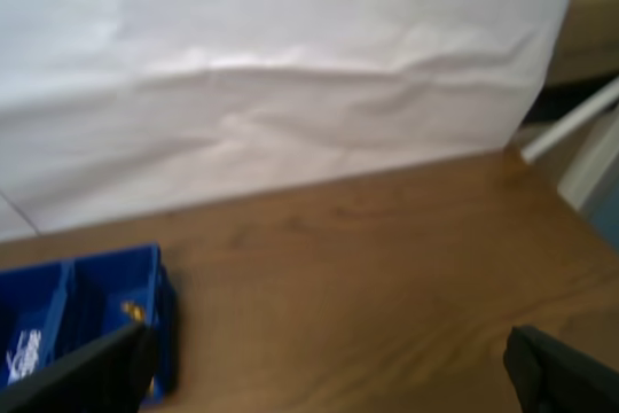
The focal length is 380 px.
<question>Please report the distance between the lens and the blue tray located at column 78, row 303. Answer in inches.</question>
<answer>The blue tray sits about 16.4 inches away.</answer>
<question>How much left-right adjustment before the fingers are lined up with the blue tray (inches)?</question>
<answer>It comes to 11.5 inches left.</answer>
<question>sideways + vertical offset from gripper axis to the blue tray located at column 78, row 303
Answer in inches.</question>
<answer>Go 11.5 inches left and 8.5 inches down.</answer>
